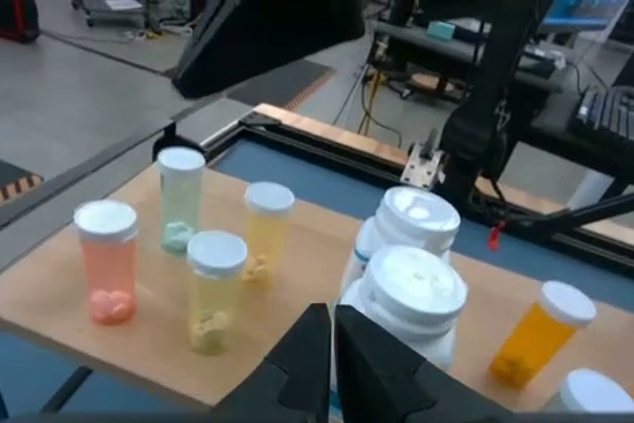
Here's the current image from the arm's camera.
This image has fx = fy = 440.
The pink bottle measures 0.9 inches across.
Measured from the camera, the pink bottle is 7.8 inches away.
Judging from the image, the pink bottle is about 2.5 inches long.
